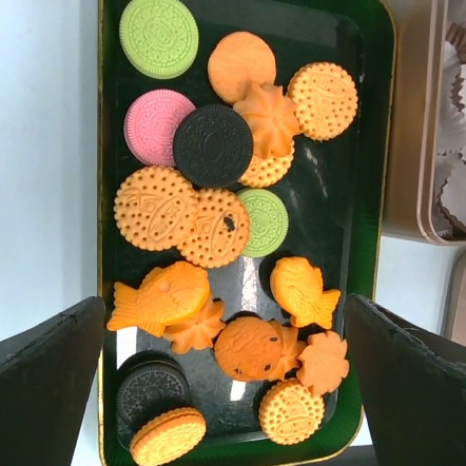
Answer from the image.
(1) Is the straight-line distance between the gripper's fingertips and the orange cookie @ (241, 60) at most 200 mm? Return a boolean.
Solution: true
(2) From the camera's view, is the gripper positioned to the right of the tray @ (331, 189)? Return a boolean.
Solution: false
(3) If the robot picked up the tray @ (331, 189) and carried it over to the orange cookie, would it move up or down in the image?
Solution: up
